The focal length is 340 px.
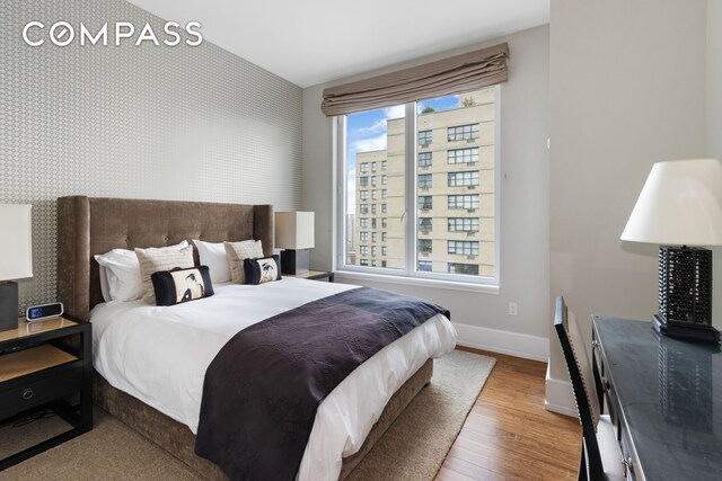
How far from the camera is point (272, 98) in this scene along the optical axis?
12.5ft

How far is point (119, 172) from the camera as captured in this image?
8.36ft

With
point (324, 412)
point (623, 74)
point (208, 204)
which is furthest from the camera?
point (208, 204)

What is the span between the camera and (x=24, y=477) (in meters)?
1.57

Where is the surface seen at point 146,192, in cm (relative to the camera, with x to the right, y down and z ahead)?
(-170, -38, 272)

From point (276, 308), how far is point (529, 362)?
2.21 metres

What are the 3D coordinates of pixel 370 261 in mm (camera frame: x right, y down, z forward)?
(110, 247, 3967)

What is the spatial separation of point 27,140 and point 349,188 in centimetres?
273

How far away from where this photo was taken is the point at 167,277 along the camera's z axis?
86.3 inches

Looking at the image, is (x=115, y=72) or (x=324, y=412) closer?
(x=324, y=412)

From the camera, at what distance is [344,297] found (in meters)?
2.33

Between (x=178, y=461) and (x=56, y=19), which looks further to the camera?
(x=56, y=19)

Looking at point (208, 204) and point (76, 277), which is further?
point (208, 204)

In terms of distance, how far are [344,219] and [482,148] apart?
1700mm

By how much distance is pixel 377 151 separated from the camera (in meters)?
3.85

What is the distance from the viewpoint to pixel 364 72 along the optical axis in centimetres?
378

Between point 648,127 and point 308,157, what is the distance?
324 centimetres

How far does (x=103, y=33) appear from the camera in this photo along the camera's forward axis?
243 centimetres

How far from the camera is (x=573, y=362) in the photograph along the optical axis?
0.88 metres

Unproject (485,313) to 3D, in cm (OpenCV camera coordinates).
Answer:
(116, 68, 321)

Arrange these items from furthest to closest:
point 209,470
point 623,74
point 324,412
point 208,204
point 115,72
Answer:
point 208,204 → point 115,72 → point 623,74 → point 209,470 → point 324,412

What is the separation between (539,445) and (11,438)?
2.82 meters

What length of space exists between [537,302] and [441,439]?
1.63 meters
